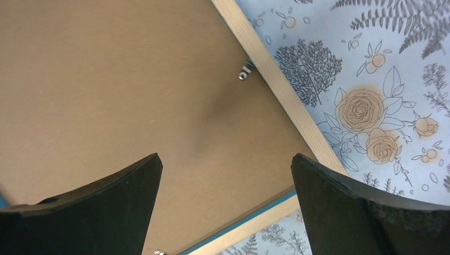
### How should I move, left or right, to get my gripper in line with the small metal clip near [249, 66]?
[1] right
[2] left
1

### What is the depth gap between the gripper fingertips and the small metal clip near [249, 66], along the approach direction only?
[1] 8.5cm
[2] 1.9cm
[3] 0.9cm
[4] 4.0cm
1

